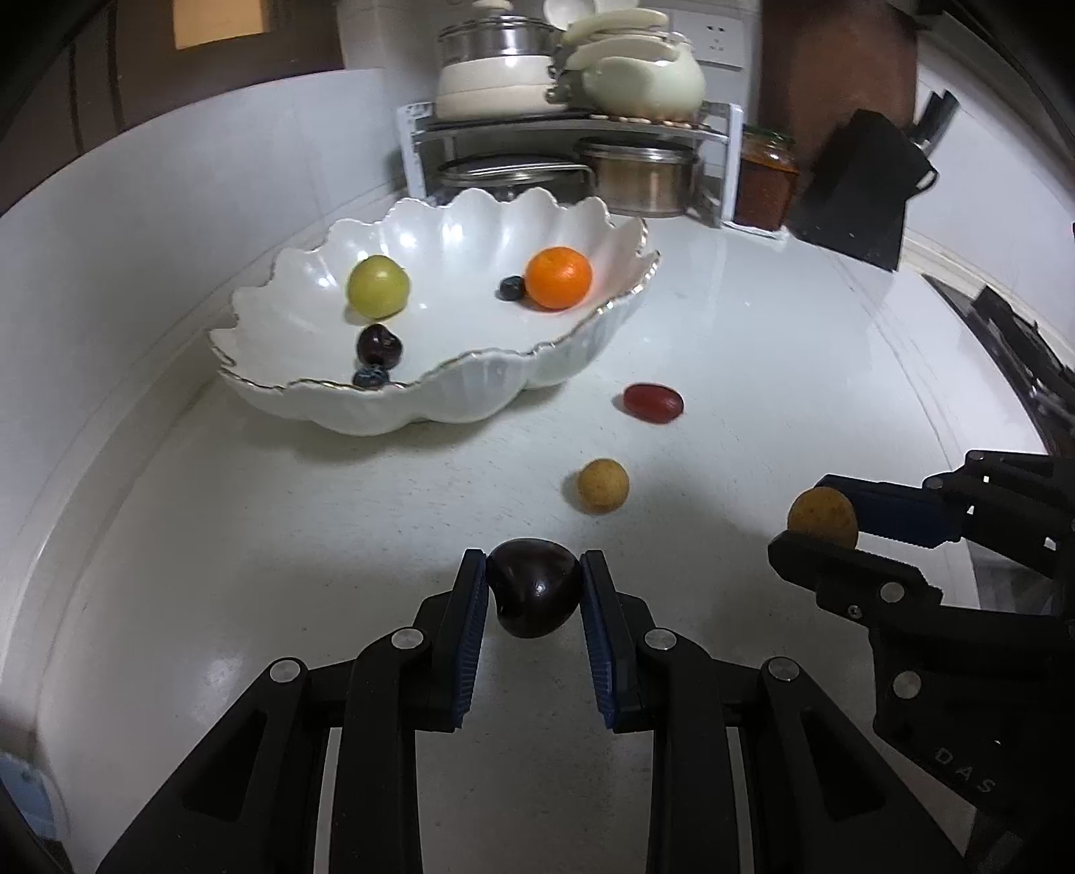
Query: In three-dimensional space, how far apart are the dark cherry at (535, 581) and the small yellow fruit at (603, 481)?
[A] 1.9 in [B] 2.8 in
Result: [B] 2.8 in
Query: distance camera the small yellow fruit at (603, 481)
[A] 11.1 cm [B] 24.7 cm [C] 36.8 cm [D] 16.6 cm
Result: [D] 16.6 cm
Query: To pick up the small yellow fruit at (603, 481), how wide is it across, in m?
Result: 0.021 m
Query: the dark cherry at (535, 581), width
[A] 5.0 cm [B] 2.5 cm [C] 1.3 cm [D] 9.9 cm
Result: [B] 2.5 cm
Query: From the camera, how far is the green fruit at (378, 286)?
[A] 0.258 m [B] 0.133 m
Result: [A] 0.258 m
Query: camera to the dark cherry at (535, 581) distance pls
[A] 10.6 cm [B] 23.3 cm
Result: [A] 10.6 cm
